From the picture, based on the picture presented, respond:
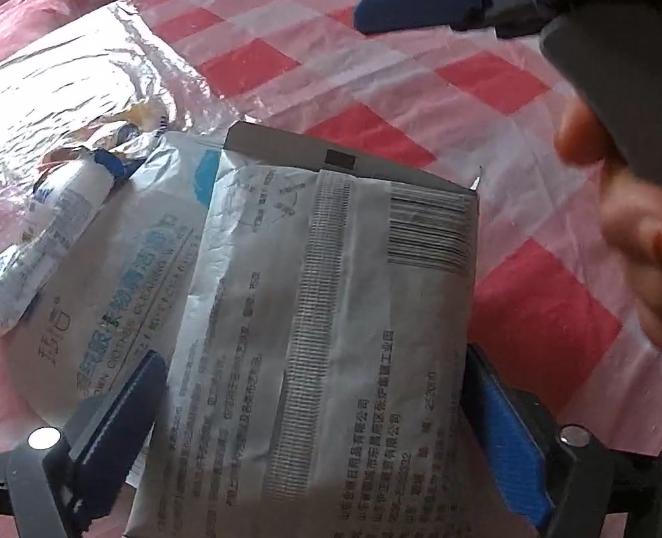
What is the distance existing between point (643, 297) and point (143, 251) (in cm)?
15.3

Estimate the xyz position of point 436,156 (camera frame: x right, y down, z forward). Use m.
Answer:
(0.050, -0.052, 0.185)

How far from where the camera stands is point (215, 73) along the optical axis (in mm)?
237

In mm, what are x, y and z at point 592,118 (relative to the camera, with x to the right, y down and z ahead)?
(67, -36, 84)

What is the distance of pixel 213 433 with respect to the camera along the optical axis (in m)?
0.092

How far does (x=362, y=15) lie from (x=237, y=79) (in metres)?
0.100

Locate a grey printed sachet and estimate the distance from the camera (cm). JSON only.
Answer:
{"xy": [316, 355], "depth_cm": 10.0}

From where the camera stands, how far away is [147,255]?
0.132 m

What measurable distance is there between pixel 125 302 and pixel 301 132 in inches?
4.75

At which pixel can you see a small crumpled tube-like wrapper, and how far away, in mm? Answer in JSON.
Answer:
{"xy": [40, 254], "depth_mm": 125}

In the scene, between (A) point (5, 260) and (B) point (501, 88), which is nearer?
(A) point (5, 260)

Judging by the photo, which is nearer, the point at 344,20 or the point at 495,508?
the point at 495,508

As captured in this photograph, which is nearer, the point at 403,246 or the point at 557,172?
the point at 403,246

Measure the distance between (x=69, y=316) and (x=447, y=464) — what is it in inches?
5.04

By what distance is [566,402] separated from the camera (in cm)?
12.2

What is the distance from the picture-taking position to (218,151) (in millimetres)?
161

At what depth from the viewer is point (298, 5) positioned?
0.953 feet

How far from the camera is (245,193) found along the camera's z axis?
0.120 meters

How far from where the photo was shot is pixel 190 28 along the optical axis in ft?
0.923
